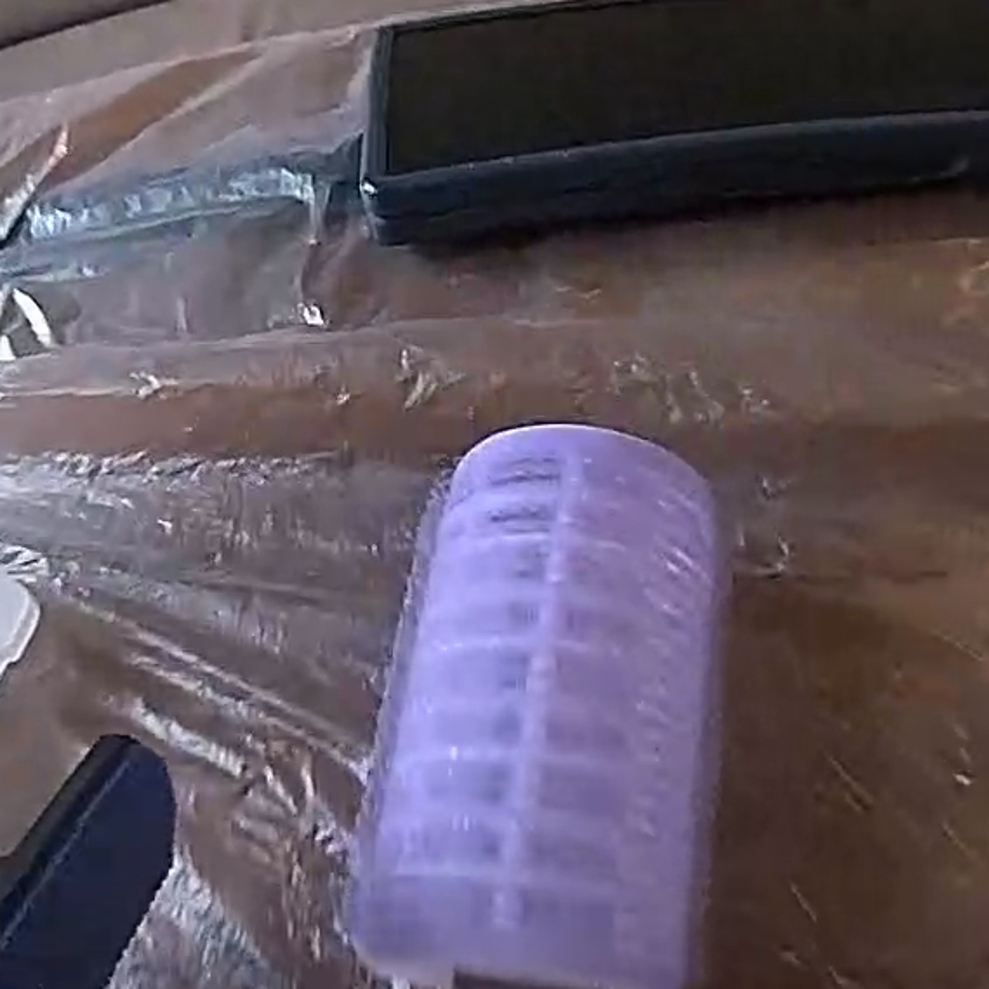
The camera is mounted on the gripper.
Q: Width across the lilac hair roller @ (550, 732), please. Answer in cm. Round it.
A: 4
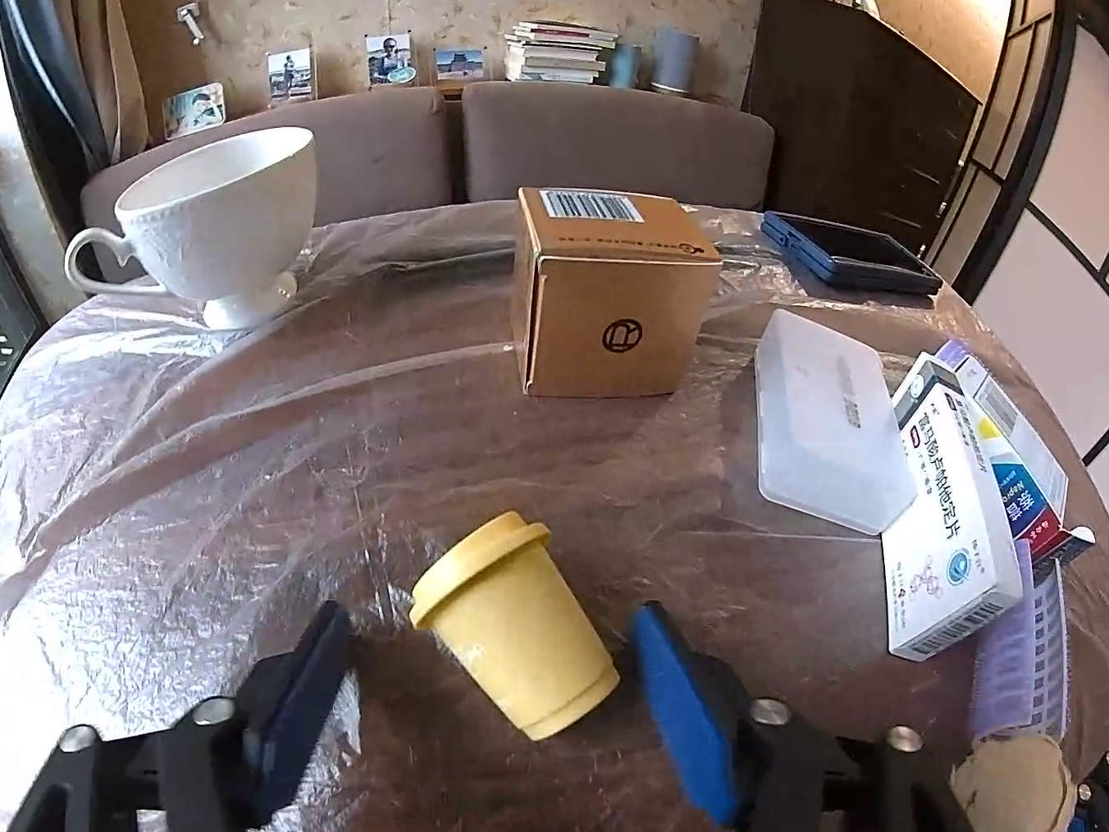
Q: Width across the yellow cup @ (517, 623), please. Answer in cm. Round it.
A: 3
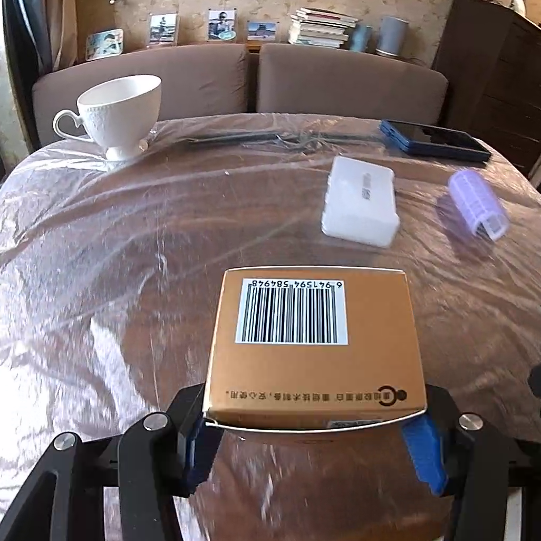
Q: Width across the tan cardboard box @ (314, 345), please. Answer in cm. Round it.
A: 5
